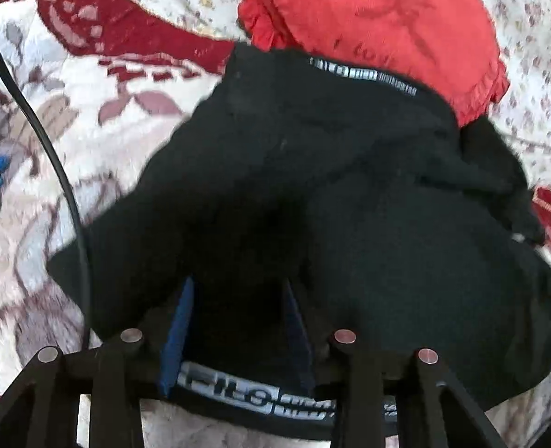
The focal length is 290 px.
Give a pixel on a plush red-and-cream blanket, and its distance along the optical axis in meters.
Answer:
(24, 173), 0.138 meters

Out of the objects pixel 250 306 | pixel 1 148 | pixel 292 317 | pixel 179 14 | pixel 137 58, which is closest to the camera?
pixel 292 317

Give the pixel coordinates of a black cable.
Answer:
[24,98]

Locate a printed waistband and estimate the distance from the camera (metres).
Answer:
(269, 397), 0.108 metres

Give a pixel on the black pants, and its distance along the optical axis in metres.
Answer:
[334, 200], 0.166 metres

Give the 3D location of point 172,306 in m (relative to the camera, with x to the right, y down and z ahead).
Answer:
(-0.034, 0.028, 0.089)

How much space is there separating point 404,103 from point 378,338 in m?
0.222

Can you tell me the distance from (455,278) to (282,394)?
0.452 feet

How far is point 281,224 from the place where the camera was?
148 mm

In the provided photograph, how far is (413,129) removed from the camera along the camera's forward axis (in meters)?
0.226

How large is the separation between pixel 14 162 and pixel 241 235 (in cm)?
18.3

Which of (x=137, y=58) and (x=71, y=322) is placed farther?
(x=137, y=58)

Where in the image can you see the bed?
(542,66)

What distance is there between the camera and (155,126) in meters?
0.189

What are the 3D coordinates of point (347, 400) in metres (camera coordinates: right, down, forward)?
(0.018, 0.042, 0.057)

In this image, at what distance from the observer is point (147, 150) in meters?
0.174

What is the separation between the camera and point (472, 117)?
32.9 centimetres

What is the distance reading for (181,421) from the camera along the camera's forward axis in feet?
0.354

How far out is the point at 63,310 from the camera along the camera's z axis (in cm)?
11.1

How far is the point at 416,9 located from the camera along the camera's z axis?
0.243 m

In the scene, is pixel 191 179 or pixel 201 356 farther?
pixel 191 179

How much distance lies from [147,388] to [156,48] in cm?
33.8

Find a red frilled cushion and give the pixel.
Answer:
(371, 10)
